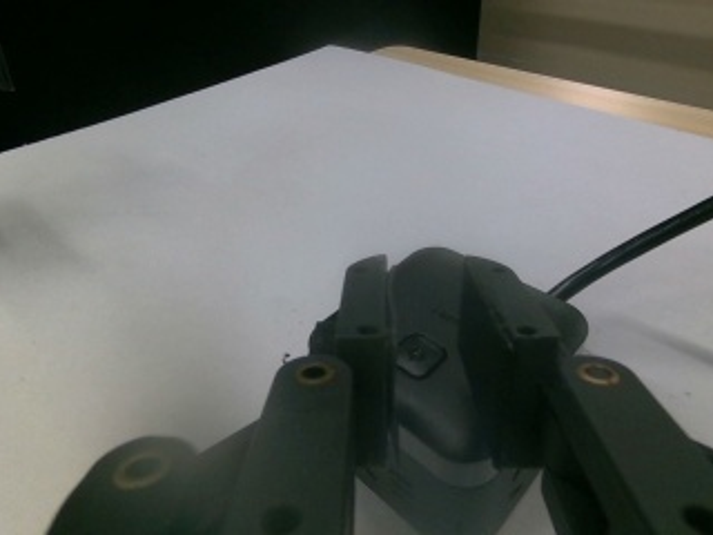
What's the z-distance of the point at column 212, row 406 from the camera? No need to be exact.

around 19 centimetres

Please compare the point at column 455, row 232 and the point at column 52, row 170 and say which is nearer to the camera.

the point at column 455, row 232

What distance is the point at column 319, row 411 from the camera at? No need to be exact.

around 7 centimetres

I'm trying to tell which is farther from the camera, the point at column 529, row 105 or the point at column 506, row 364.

the point at column 529, row 105

